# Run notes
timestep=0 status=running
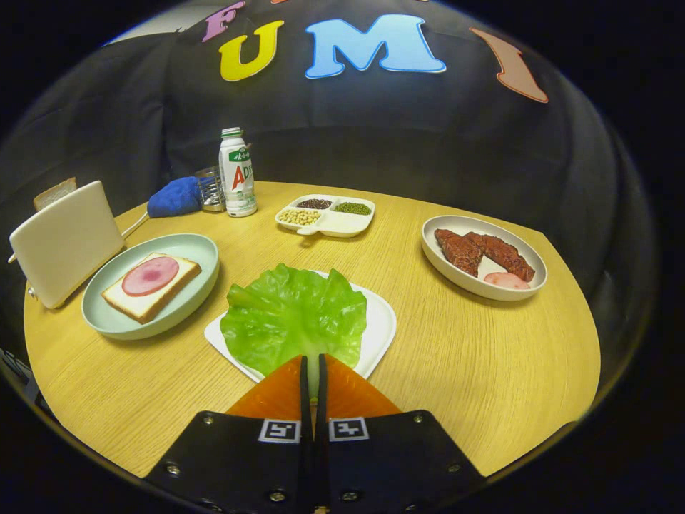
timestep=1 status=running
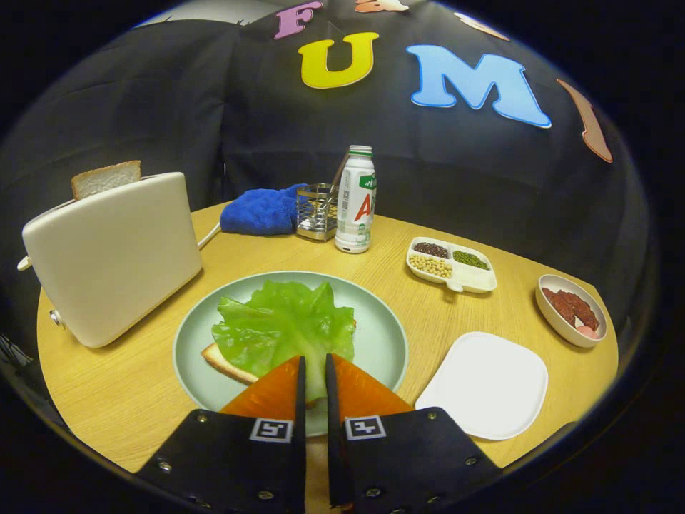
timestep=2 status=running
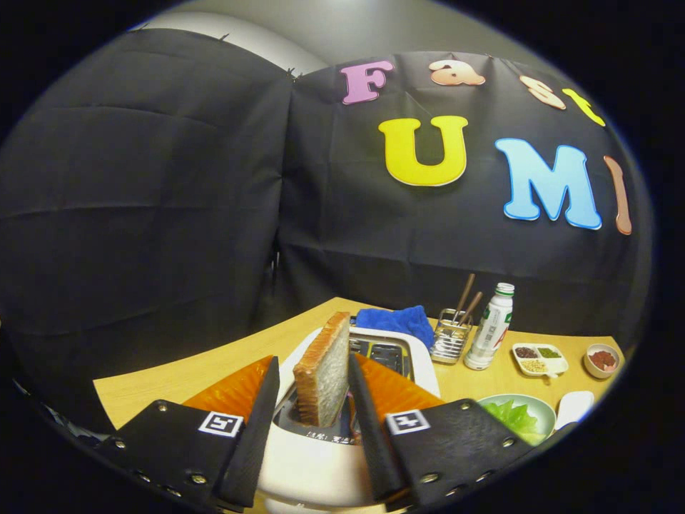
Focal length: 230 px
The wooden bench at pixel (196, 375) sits 11.7 inches from the camera.
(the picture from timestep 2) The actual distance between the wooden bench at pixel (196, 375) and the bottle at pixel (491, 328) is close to 21.9 inches.
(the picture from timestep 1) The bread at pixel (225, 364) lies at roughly 5.9 inches from the camera.
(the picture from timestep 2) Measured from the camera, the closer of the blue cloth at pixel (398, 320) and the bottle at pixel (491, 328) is the bottle.
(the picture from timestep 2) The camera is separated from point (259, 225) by 37.4 inches.
